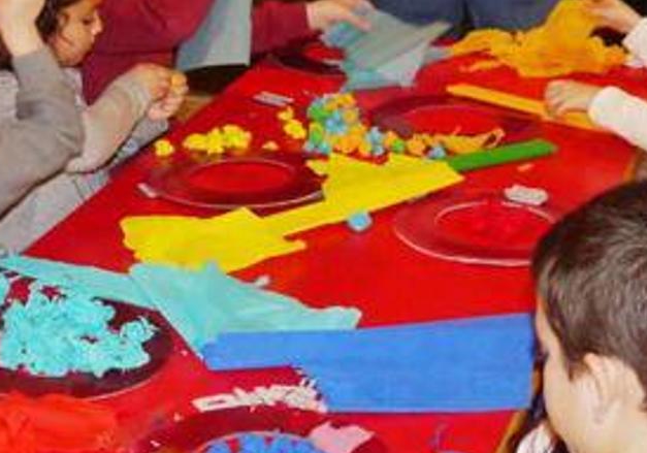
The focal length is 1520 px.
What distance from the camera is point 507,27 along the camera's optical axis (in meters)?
3.60

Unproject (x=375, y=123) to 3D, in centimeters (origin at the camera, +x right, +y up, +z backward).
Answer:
(9, 18, -271)

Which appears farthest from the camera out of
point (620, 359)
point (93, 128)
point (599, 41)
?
point (599, 41)

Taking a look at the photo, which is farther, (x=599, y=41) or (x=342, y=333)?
(x=599, y=41)

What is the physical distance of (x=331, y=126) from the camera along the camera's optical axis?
2633 mm

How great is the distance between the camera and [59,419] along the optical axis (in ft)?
5.53

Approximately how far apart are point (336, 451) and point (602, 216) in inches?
16.7

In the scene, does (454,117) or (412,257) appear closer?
(412,257)

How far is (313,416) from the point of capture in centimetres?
173

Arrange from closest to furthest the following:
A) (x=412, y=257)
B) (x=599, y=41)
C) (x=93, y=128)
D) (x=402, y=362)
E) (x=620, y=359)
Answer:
(x=620, y=359) → (x=402, y=362) → (x=412, y=257) → (x=93, y=128) → (x=599, y=41)

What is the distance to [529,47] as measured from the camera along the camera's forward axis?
3.09 metres

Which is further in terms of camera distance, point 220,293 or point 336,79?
point 336,79

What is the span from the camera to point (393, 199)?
92.9 inches

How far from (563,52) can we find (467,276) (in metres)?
1.09

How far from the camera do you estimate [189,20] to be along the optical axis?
9.89 ft

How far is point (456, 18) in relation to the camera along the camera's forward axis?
369 centimetres

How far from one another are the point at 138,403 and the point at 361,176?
787mm

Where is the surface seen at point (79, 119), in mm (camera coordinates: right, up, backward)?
(-385, 170, -2403)

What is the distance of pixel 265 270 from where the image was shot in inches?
83.8

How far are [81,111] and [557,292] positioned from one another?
4.31 feet

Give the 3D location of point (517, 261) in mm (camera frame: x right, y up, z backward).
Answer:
(270, -49, -2153)

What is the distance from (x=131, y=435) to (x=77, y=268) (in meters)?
0.47

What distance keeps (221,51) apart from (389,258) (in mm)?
967
